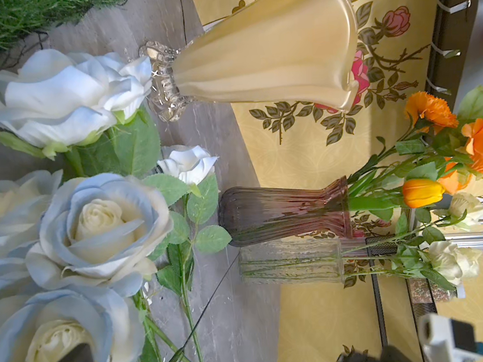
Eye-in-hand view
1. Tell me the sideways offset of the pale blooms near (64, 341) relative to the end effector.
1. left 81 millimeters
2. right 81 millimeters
1.
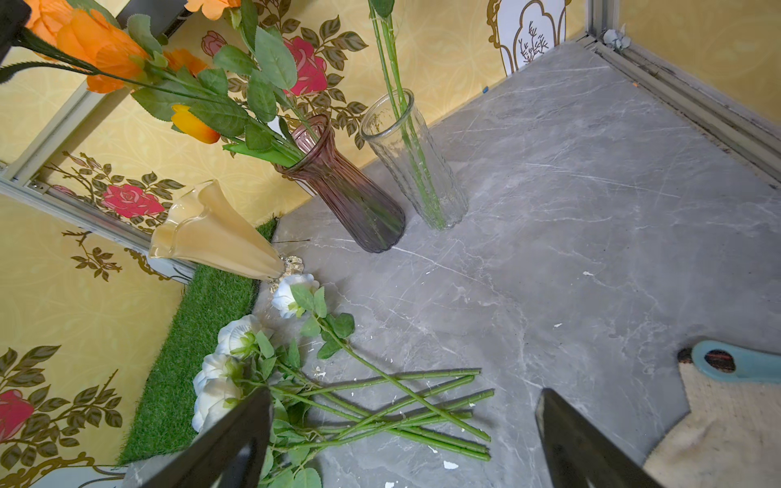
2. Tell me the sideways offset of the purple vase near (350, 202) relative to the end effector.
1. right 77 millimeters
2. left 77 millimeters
2.
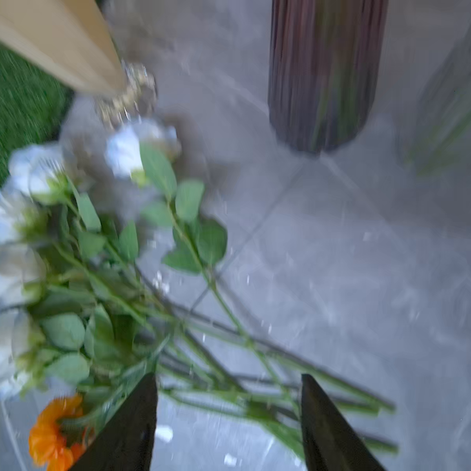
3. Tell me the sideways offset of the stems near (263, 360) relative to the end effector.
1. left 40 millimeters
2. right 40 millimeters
2.
